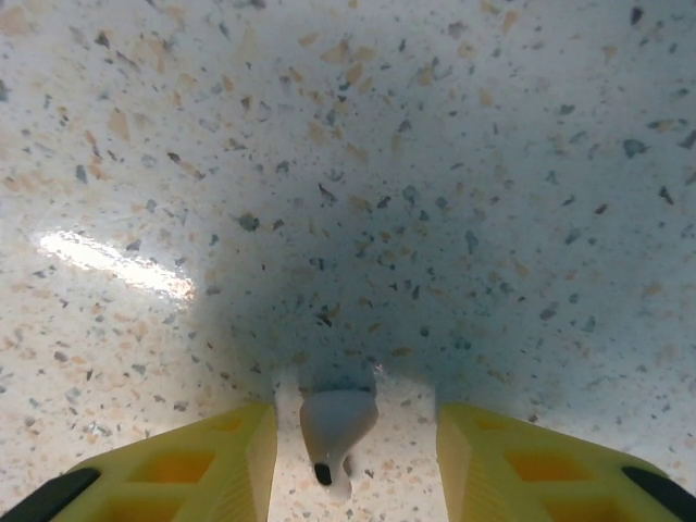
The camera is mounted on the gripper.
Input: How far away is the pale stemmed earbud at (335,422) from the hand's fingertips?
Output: My estimate: 0.8 centimetres.
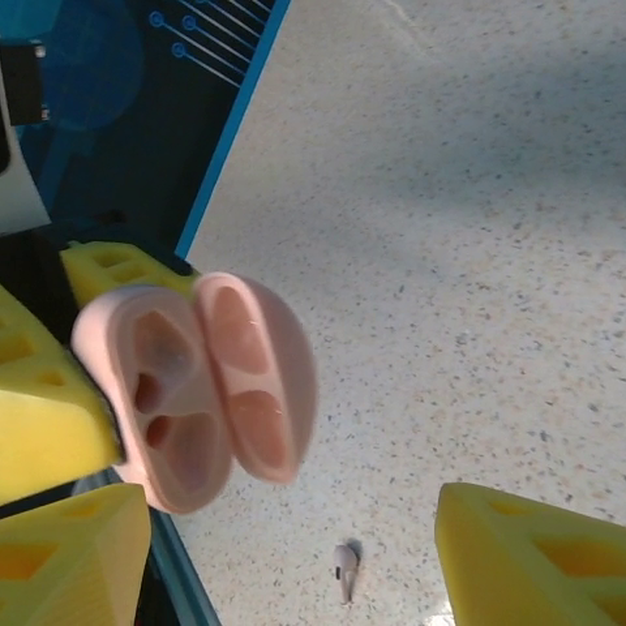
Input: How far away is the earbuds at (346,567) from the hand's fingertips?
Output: My estimate: 24.4 centimetres.
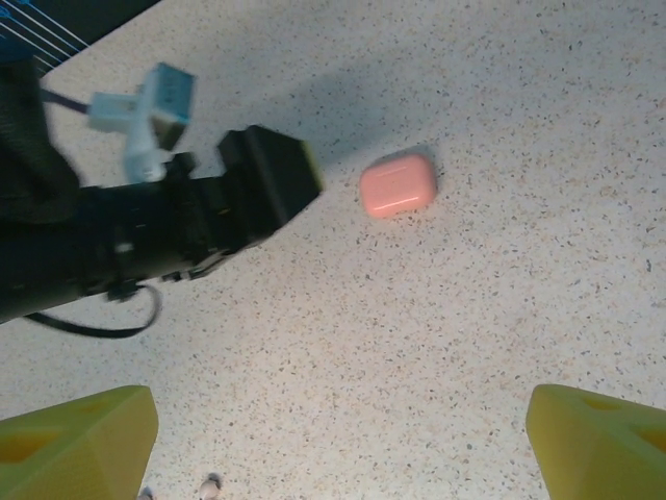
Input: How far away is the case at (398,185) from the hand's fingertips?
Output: My estimate: 24.6 centimetres.
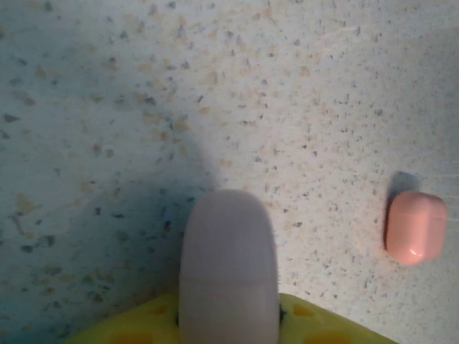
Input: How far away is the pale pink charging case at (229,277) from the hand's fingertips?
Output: My estimate: 3.3 centimetres.
